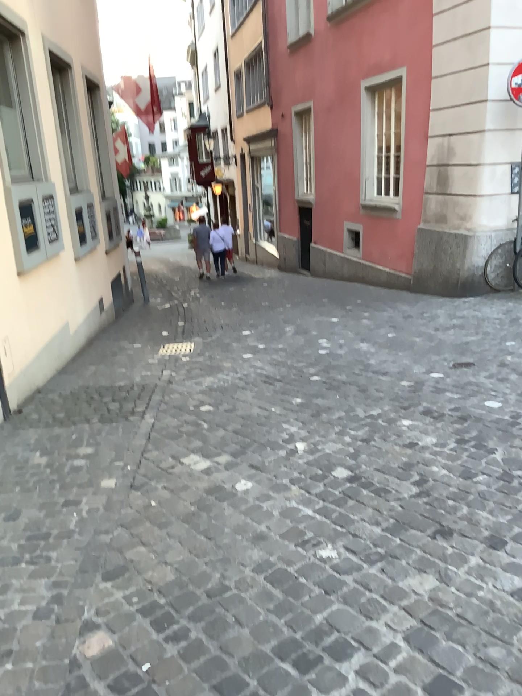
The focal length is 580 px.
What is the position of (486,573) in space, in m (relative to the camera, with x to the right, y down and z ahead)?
(0.84, 0.87, 2.14)

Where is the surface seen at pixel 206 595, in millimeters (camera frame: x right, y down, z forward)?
(-196, 939, 2123)

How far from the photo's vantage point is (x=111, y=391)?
486 centimetres

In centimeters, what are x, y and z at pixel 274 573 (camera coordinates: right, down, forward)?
(6, 90, 222)

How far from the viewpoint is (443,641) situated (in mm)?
1816

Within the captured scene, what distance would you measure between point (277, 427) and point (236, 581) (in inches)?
65.1

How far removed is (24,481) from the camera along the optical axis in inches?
126

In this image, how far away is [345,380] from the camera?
184 inches

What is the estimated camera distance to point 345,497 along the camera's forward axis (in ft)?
9.12

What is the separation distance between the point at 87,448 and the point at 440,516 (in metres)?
2.18

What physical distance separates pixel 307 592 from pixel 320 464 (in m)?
1.11

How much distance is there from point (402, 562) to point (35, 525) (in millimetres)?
1684

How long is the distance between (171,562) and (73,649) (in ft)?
1.74

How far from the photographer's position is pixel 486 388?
417 cm

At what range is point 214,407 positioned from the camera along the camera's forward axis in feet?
13.9

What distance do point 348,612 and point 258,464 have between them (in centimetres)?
131

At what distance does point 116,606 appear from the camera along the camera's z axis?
2104mm

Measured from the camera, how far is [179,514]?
108 inches
